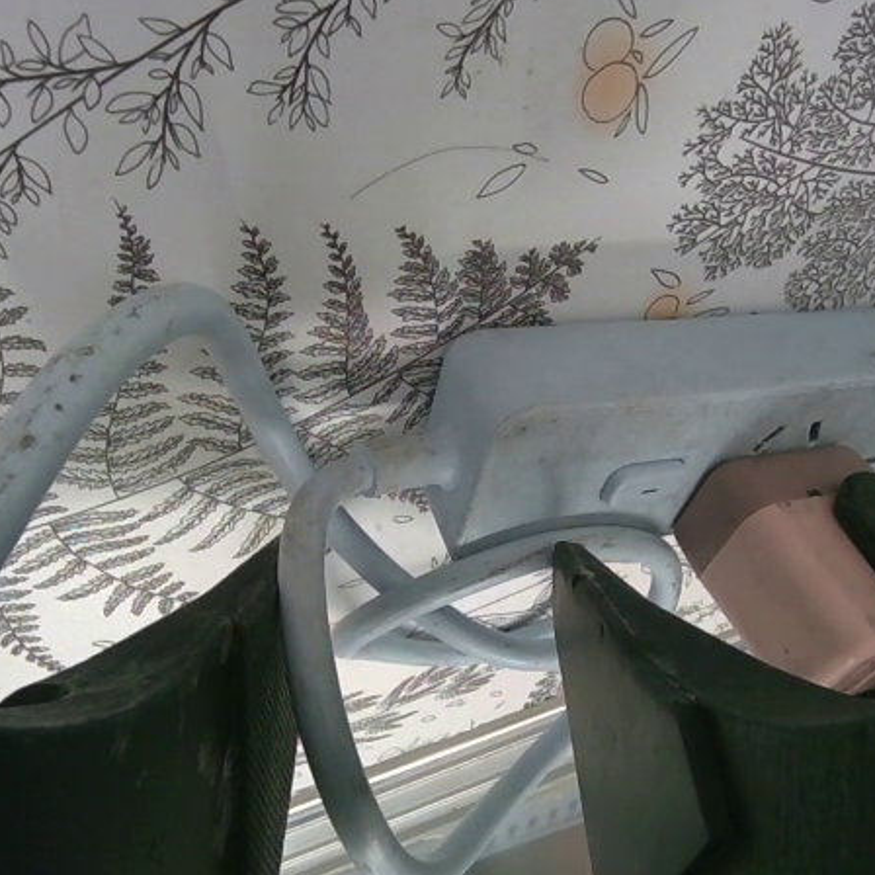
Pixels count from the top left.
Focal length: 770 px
Prompt: Between the plug located at x=784, y=571 and the image centre, which has the larger pixel x-coordinate, the object or the centre?
1) the object 2) the centre
Response: 1

Prompt: Would telling the robot to swing its gripper rightward in the camera frame send it away from it or toward it, with respect to the plug located at x=784, y=571?
1) away from it 2) toward it
Response: 2

